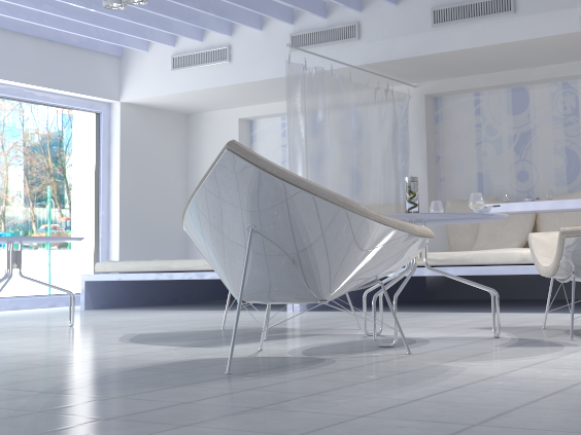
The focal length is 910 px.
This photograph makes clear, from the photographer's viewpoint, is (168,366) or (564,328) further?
(564,328)

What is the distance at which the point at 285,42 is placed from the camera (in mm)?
8070

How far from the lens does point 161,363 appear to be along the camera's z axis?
337cm

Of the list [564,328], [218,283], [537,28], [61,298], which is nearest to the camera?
[564,328]

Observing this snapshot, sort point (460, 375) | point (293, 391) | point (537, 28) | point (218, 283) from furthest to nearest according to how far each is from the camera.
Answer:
point (218, 283), point (537, 28), point (460, 375), point (293, 391)

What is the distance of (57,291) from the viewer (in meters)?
10.8

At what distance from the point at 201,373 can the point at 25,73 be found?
235 inches

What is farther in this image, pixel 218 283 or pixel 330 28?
pixel 218 283

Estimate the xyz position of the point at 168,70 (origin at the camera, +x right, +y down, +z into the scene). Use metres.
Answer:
(-1.18, -1.43, 8.88)

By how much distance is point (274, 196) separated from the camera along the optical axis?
3.04 metres

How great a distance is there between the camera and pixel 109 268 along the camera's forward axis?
7812mm

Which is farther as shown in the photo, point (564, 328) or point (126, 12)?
point (126, 12)

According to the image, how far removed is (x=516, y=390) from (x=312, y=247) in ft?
3.08

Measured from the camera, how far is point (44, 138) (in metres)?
10.7

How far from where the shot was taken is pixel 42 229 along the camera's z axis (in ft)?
35.0

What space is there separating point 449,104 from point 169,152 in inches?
122

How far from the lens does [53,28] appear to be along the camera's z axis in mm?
8112

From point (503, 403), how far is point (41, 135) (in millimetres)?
9242

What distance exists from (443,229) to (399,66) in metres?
1.57

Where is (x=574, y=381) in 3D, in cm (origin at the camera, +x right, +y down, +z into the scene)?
(79, 46, 253)

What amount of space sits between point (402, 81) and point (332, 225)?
5381mm

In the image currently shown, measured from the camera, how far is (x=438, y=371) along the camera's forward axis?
2.85m

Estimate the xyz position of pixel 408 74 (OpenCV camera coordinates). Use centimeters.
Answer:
(105, -127, 802)
